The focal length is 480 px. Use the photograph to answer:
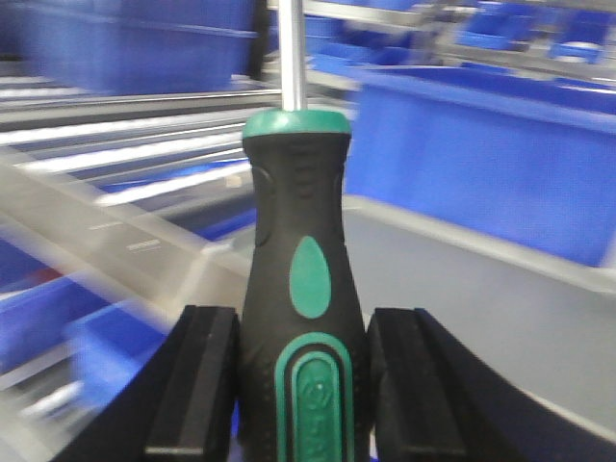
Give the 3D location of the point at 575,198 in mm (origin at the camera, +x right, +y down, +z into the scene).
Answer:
(262, -16, 470)

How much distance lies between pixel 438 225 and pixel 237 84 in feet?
3.434

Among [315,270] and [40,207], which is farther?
[40,207]

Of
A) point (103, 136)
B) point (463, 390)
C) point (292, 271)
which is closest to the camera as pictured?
point (463, 390)

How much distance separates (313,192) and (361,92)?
472mm

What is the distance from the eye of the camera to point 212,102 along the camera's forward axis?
4.025 ft

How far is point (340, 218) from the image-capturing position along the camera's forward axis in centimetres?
10.8

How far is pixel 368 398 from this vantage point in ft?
0.328

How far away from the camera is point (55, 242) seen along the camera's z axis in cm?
52.2

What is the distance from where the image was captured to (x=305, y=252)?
10.1 cm

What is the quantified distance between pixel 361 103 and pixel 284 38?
43.0 centimetres

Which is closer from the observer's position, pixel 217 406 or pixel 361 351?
pixel 217 406

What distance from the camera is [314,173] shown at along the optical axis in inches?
4.05

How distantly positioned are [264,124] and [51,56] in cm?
121.7

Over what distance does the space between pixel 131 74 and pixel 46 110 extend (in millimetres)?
299

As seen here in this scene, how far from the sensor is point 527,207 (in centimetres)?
49.5

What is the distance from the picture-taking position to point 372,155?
57.1 centimetres

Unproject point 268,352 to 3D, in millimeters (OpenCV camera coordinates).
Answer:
(-8, 28, 97)

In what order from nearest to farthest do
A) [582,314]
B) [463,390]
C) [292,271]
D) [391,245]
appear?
[463,390]
[292,271]
[582,314]
[391,245]

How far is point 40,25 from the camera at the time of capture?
110.1cm

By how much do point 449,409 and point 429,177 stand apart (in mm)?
485

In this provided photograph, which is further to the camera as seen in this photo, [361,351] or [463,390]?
[361,351]

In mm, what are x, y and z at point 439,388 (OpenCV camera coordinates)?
(23, 30, 84)
